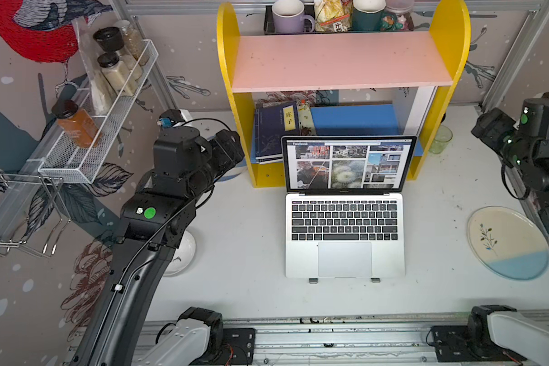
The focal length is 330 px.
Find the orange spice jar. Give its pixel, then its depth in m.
(74, 121), 0.663 m
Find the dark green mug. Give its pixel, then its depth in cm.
(367, 11), 80.9 cm
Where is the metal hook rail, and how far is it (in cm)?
(7, 212), 56.8 cm
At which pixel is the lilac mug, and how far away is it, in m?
(289, 16), 0.824 m
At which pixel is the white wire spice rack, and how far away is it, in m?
(73, 154), 0.711 m
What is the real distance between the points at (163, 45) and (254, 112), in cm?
38.8
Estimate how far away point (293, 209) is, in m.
0.854
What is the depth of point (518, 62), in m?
1.087
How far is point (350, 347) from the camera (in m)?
0.756
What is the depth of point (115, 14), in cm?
93.3
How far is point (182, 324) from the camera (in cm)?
61.9
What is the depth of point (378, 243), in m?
0.841
